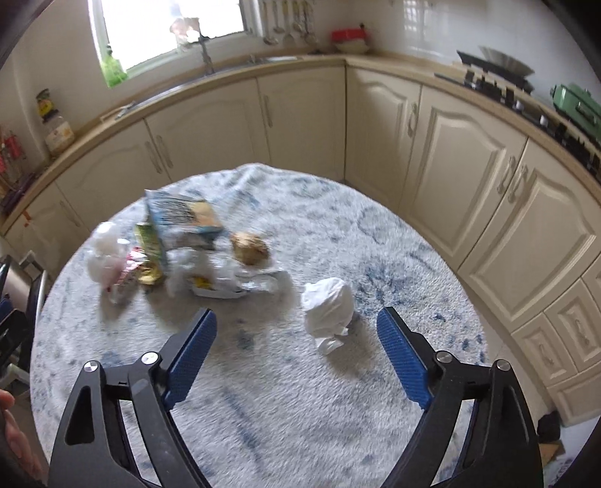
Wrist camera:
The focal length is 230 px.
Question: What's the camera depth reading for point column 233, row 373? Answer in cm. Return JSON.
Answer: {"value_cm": 14.7}

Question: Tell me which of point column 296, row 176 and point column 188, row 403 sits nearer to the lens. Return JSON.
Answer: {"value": "point column 188, row 403"}

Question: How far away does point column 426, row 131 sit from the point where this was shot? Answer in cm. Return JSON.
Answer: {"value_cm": 66.2}

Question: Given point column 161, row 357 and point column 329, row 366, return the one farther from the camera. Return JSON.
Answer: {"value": "point column 329, row 366"}

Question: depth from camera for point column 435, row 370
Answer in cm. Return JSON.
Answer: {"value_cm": 6.2}

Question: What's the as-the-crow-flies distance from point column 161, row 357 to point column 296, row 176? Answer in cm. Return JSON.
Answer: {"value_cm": 25.8}

